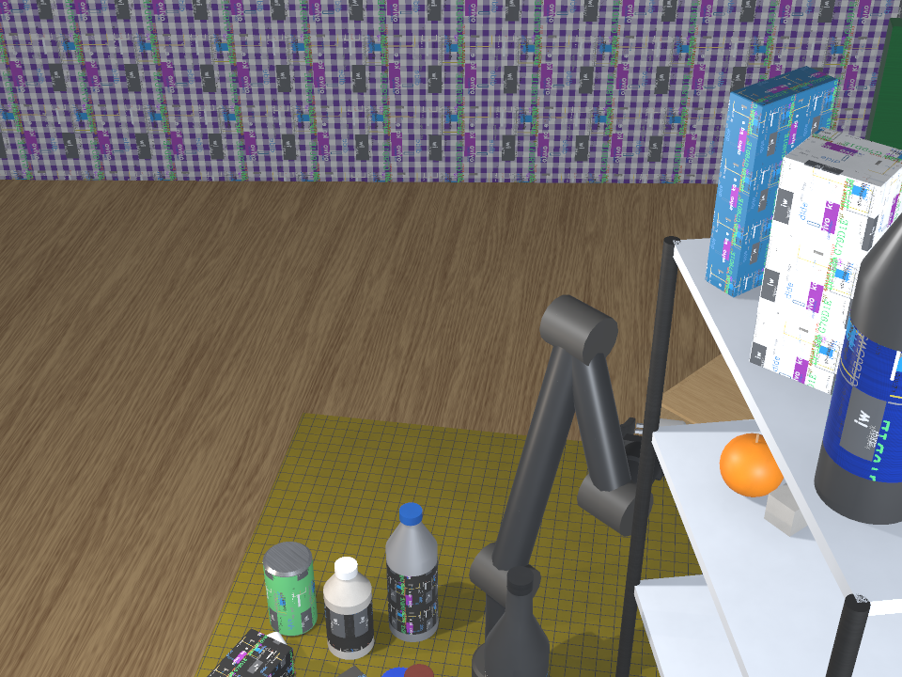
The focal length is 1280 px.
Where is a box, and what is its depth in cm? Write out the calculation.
Position in the image: (755, 168)
Edge pixels: (746, 290), (787, 72)
Apparent size = √((787 - 746)² + (290 - 72)²) = 222 px
Actual size ≈ 19.5 cm
Distance = focal length × actual size / apparent size = 1280 × 19.5 / 222 = 112.4 cm
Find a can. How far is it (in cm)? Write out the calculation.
Position in the image: (290, 588)
Edge pixels: (286, 541), (294, 635)
Apparent size = √((294 - 286)² + (635 - 541)²) = 94 px
Actual size ≈ 13.2 cm
Distance = focal length × actual size / apparent size = 1280 × 13.2 / 94 = 179.7 cm
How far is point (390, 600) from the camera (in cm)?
172.3
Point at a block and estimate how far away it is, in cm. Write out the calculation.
Position in the image: (784, 511)
Edge pixels: (770, 491), (792, 534)
Apparent size = √((792 - 770)² + (534 - 491)²) = 48 px
Actual size ≈ 4.5 cm
Distance = focal length × actual size / apparent size = 1280 × 4.5 / 48 = 120.0 cm
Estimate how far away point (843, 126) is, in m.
4.494
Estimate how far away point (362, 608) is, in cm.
167.4
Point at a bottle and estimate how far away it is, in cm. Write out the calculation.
Position in the image: (412, 577)
Edge pixels: (386, 572), (437, 572)
Apparent size = 437 - 386 = 51 px
Actual size ≈ 6.7 cm
Distance = focal length × actual size / apparent size = 1280 × 6.7 / 51 = 168.2 cm
